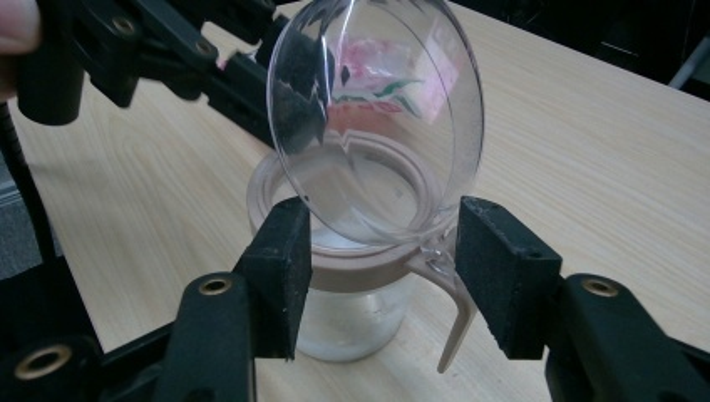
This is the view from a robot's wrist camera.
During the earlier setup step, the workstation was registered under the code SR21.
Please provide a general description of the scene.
A clear jar with a raised transparent lid stands on a wood-grain table between two gripper jaws. Another jointed mechanical arm reaches in from the upper left, and part of a person's finger is visible at the left edge. A patterned item in pink, red and green can be seen through the lid.

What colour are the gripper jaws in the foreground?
Black

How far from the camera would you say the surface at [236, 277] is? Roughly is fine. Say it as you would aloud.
Seven centimetres

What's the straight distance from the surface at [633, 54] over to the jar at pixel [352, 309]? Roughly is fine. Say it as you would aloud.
Two hundred sixteen centimetres

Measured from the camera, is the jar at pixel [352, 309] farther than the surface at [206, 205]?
Nope

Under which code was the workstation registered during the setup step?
The workstation was registered under the code SR21.

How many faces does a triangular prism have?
A triangular prism has five faces.

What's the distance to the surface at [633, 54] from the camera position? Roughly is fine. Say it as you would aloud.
One hundred seventy centimetres

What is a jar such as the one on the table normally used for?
Storing food or dry ingredients

